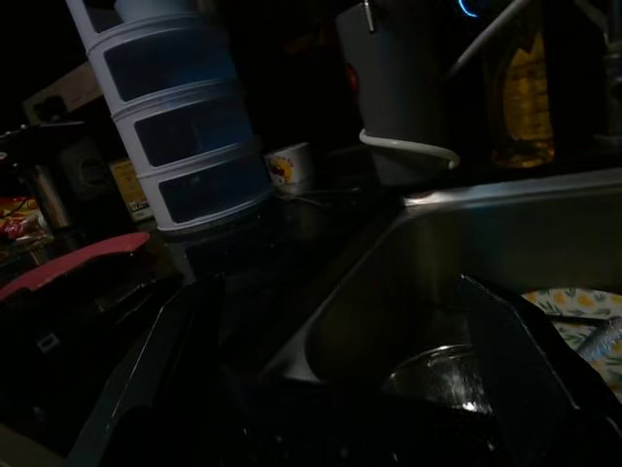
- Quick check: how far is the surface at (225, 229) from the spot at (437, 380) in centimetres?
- Approximately 36.9 centimetres.
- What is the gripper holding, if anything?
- Nothing
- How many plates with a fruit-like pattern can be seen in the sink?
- There is one.
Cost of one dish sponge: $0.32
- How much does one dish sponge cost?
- $0.32
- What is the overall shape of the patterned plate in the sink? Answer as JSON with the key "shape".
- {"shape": "round"}
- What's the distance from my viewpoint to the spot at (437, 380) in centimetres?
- 36.3 centimetres.
